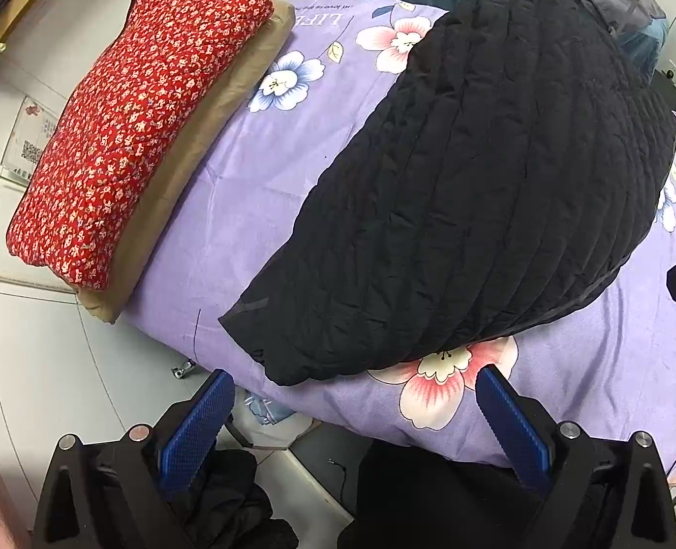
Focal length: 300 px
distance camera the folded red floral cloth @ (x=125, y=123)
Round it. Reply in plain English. The z-distance from the camera to the folded red floral cloth @ (x=125, y=123) is 10 inches.
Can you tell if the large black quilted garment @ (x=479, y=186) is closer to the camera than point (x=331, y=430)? yes
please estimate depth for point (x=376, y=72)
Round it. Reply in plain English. Measured from the camera, point (x=376, y=72) is 14 inches away.
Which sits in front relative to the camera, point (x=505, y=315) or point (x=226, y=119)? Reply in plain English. Of point (x=505, y=315) and point (x=226, y=119), the lower depth value goes to point (x=505, y=315).
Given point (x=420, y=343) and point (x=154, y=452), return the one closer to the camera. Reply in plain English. Measured from the camera, the closer of point (x=420, y=343) and point (x=154, y=452) is point (x=154, y=452).
